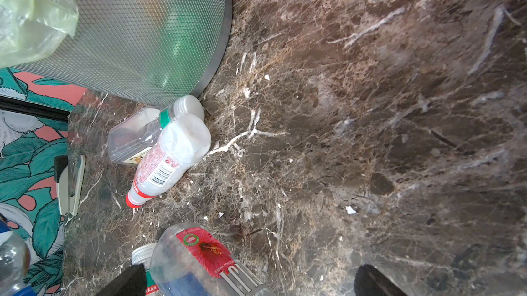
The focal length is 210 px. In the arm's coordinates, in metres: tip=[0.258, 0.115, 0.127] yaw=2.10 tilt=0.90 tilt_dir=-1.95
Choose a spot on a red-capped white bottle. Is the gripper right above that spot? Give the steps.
Red-capped white bottle: at (168, 160)
Where the gripper would land: (328, 240)
Offset right in the image ~ -0.158 m
Offset up in the image ~ 0.077 m
Image right, in the arm's axes = (cos(yaw), sin(yaw)) = (cos(2.10), sin(2.10)) = (-0.505, 0.863)
Image up, in the arm's axes = (-sin(yaw), cos(yaw)) = (-0.863, -0.505)
Move = offset right * image right + offset up * image up = -0.158 * (-0.505, 0.863) + 0.077 * (-0.863, -0.505) = (0.013, -0.175) m
Goal = tip + move = (0.258, 0.115) + (0.013, -0.175) = (0.271, -0.060) m
Length of the move = sqrt(0.013**2 + (-0.175)**2) = 0.175 m
Lined up (within 0.02 m)? 0.175 >= 0.02, so no
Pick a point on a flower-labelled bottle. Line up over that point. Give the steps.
Flower-labelled bottle: at (211, 264)
Where the gripper would land: (328, 240)
Offset right in the image ~ -0.092 m
Offset up in the image ~ -0.021 m
Image right, in the arm's axes = (cos(yaw), sin(yaw)) = (cos(2.10), sin(2.10)) = (-0.505, 0.863)
Image up, in the arm's axes = (-sin(yaw), cos(yaw)) = (-0.863, -0.505)
Move = offset right * image right + offset up * image up = -0.092 * (-0.505, 0.863) + (-0.021) * (-0.863, -0.505) = (0.065, -0.069) m
Goal = tip + move = (0.258, 0.115) + (0.065, -0.069) = (0.323, 0.046) m
Length of the move = sqrt(0.065**2 + (-0.069)**2) = 0.095 m
Lined up before the move (within 0.02 m)? 0.095 >= 0.02, so no
